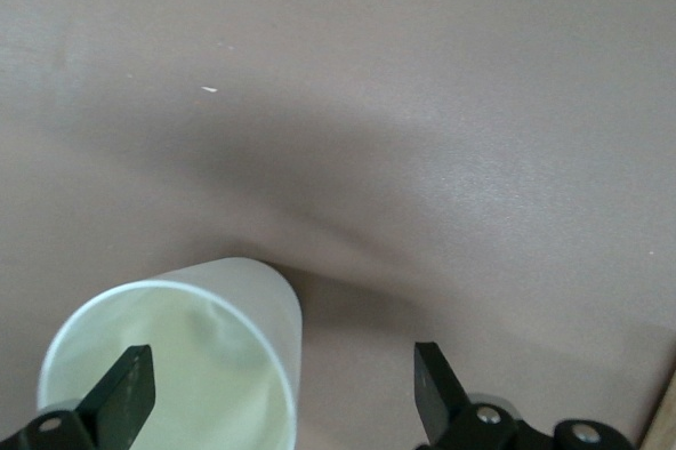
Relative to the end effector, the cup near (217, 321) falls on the left.
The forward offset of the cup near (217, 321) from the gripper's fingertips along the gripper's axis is 4cm.
